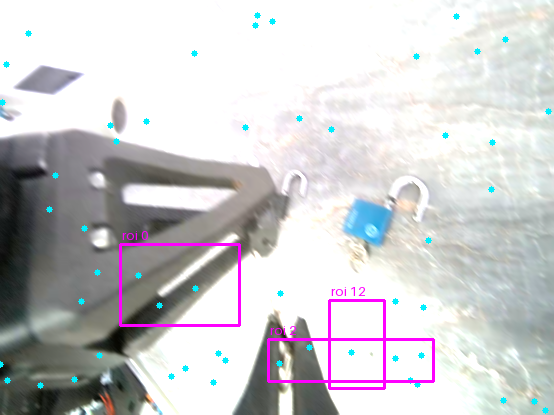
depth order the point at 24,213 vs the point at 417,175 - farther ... the point at 417,175
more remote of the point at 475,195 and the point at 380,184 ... the point at 380,184
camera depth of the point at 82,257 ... 2.6 inches
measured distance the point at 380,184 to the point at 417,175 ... 1.3 inches
